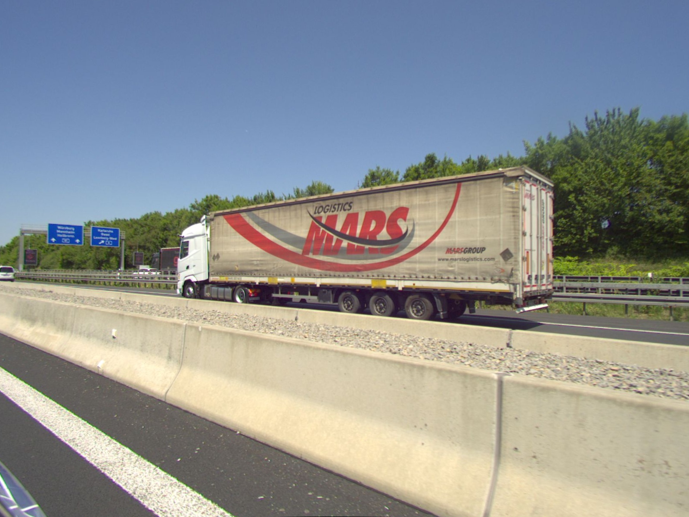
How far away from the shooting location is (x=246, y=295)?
17436 mm

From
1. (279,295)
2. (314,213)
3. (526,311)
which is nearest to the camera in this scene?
(526,311)

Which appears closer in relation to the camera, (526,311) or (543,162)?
(526,311)

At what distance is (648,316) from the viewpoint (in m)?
16.5

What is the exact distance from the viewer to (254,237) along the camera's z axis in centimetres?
1704

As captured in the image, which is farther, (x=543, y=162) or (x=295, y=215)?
(x=543, y=162)

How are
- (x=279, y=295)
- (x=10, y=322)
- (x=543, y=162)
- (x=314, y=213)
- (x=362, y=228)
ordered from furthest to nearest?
1. (x=543, y=162)
2. (x=279, y=295)
3. (x=314, y=213)
4. (x=362, y=228)
5. (x=10, y=322)

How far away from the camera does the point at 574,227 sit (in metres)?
9.76

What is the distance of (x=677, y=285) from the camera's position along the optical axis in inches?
569

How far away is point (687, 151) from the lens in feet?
107

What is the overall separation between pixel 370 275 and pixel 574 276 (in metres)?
5.62

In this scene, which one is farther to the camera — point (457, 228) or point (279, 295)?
point (279, 295)

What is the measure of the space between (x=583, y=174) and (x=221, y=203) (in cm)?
6063

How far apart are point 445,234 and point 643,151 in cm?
2979

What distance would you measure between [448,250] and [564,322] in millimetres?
4648

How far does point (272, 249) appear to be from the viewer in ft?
53.4

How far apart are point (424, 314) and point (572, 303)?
373cm

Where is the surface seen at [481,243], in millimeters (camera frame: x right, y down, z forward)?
(3526, -368, 11125)

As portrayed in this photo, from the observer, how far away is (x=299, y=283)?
15.3 meters

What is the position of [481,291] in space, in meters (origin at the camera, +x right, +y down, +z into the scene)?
(3.56, 0.83, 11.29)

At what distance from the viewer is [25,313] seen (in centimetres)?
864

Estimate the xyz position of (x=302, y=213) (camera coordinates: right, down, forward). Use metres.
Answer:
(-1.52, -1.58, 15.37)

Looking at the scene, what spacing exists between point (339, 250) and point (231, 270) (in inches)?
239
